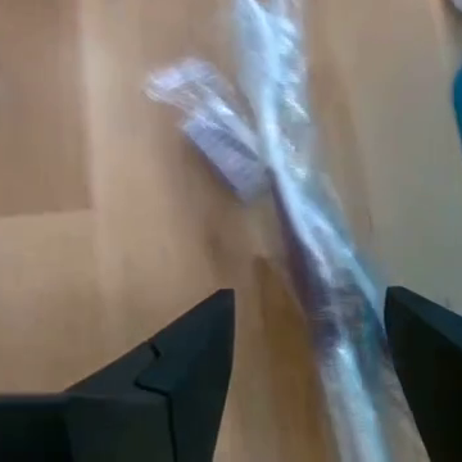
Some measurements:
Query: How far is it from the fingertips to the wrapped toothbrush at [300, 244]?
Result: 0.026 m
